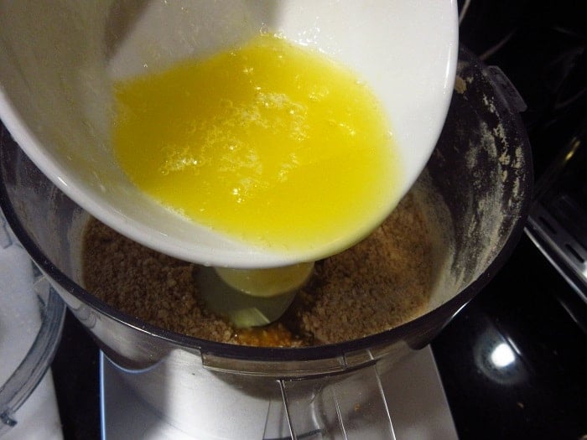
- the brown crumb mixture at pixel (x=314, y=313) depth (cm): 36.7
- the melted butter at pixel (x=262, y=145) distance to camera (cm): 30.5
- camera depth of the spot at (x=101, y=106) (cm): 29.4
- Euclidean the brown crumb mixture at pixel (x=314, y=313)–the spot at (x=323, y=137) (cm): 9.1
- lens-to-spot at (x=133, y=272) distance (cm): 36.6
